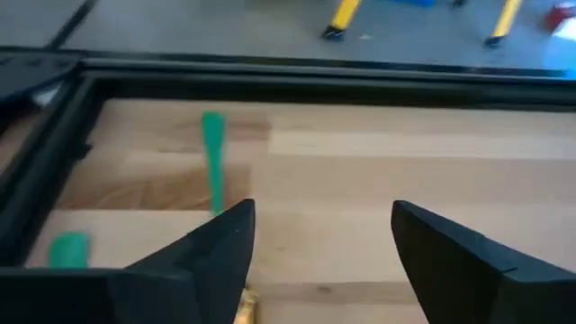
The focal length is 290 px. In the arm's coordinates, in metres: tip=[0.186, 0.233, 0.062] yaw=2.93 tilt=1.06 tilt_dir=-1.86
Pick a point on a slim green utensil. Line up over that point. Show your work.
Slim green utensil: at (212, 118)
Going straight down, the gripper lands at: (291, 284)
Gap right in the picture: about -0.067 m
Gap up in the picture: about 0.131 m
Picture right, in the arm's axes = (cos(yaw), sin(yaw)) = (cos(2.93), sin(2.93)) = (-0.978, 0.210)
Picture up, in the arm's axes = (-sin(yaw), cos(yaw)) = (-0.210, -0.978)
Move = gap right * picture right + gap up * picture up = -0.067 * (-0.978, 0.210) + 0.131 * (-0.210, -0.978) = (0.038, -0.142) m
New position = tip + move = (0.186, 0.233) + (0.038, -0.142) = (0.224, 0.091) m
Distance to move = sqrt(0.038^2 + (-0.142)^2) = 0.147 m
Lined up before the move (within 0.02 m)? 0.147 >= 0.02, so no
